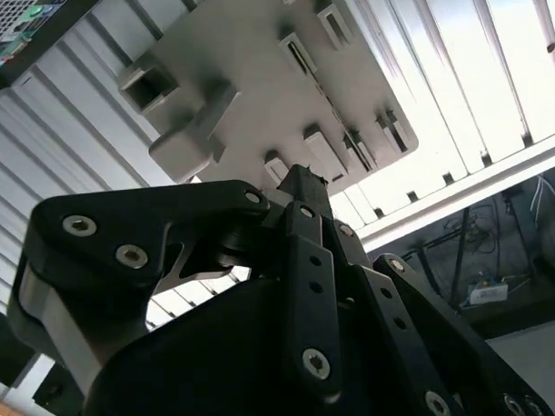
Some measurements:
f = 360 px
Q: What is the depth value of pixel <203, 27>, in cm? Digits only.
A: 30.2
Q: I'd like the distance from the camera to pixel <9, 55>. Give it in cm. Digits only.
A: 30.2
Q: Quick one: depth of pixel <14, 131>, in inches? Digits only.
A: 14.5
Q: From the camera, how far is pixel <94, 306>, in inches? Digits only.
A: 2.8
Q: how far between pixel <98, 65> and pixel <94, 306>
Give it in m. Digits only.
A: 0.325
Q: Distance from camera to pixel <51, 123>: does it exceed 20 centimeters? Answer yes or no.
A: Yes
